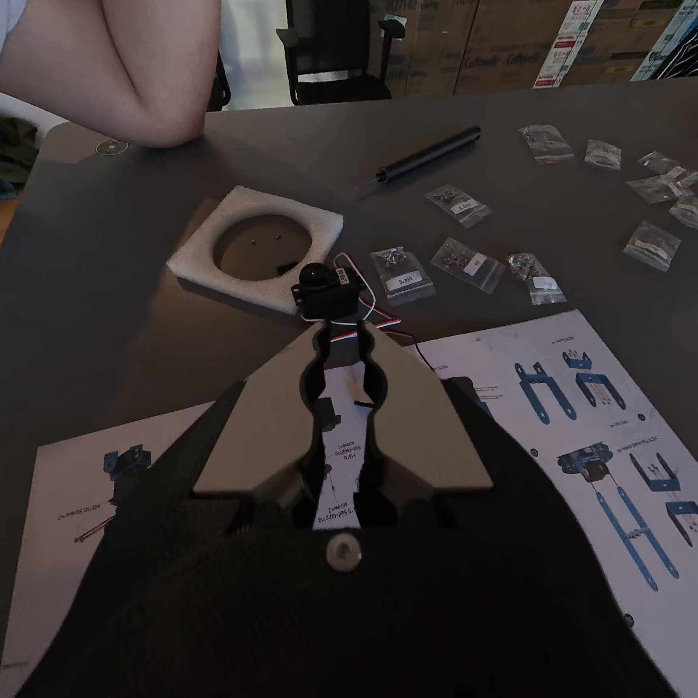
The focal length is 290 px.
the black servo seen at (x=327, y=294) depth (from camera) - 0.21 meters
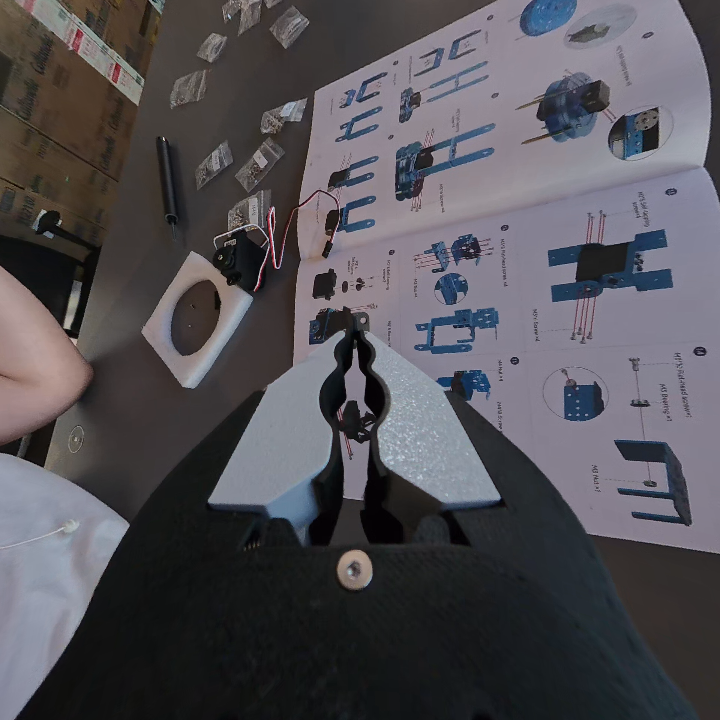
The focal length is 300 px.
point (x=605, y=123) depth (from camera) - 0.19 meters
